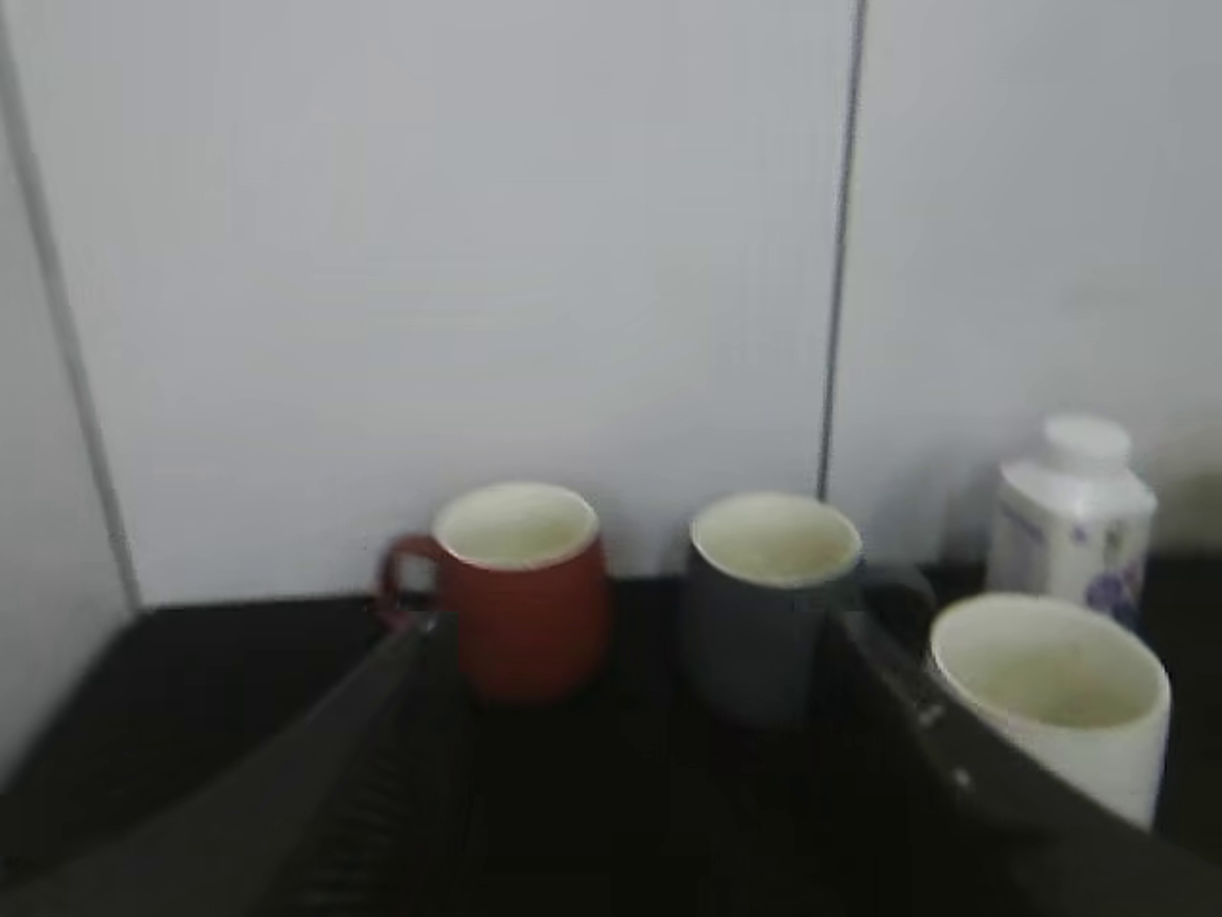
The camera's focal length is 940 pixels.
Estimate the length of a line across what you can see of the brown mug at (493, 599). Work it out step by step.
Real size ≈ 11.2 cm
Edge pixels: (493, 486), (493, 700)
Size in the image = 700 - 486 = 214 px
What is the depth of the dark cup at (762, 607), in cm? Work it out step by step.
Real size ≈ 10.7 cm
Edge pixels: (685, 675), (854, 529)
Size in the image = sqrt((854 - 685)^2 + (675 - 529)^2) = 223 px
Distance = focal length * real size / size in the image = 940 * 10.7 / 223 = 45.1 cm
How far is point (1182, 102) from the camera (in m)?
0.47
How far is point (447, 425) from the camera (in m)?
0.53
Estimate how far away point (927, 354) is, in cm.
51.5
